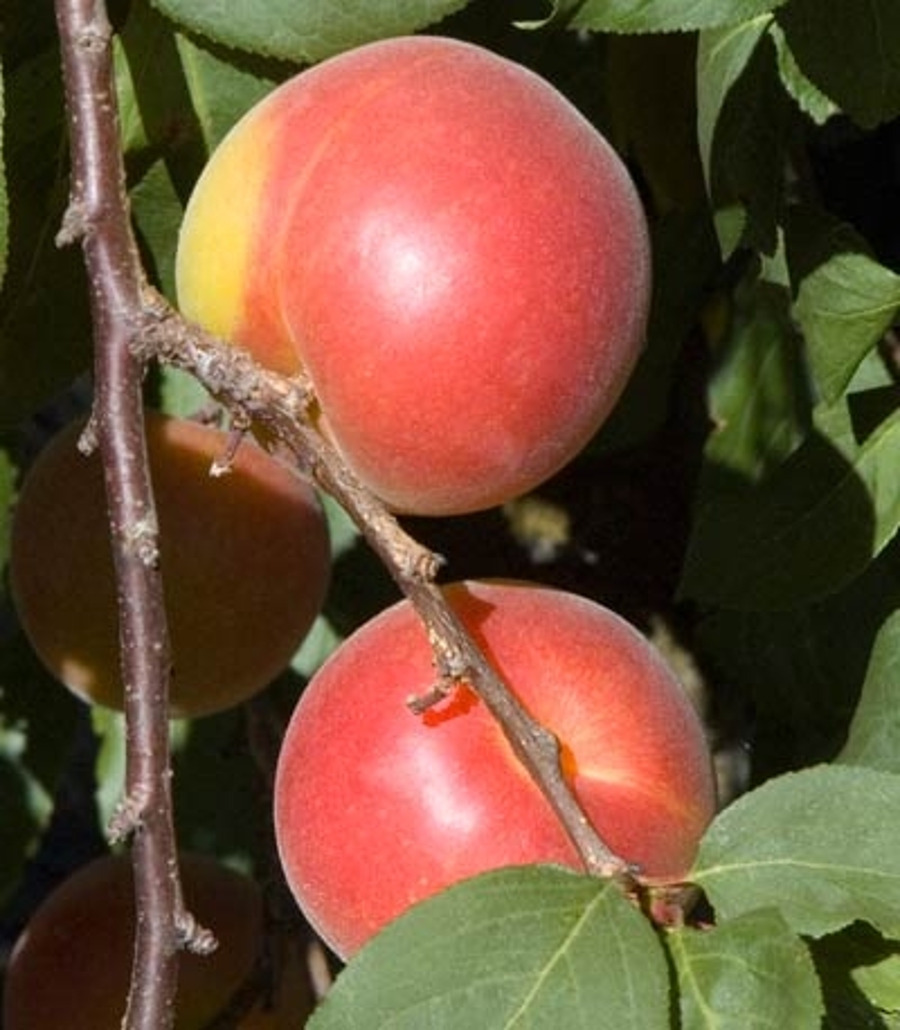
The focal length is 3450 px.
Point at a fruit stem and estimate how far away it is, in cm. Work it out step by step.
Pixel: (385, 543)
Opposite edges: (151, 291), (633, 884)
Apparent size = √((633 − 151)² + (884 − 291)²) = 764 px
Real size ≈ 9.8 cm
Distance from the camera = focal length × real size / apparent size = 3450 × 9.8 / 764 = 44.3 cm
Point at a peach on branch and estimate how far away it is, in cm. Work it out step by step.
Pixel: (426, 266)
Opposite edges: (268, 100), (588, 437)
Apparent size = √((588 − 268)² + (437 − 100)²) = 465 px
Real size ≈ 6.1 cm
Distance from the camera = focal length × real size / apparent size = 3450 × 6.1 / 465 = 45.3 cm
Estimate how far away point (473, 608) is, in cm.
46.6
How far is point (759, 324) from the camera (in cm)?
62.1
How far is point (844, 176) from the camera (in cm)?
62.4
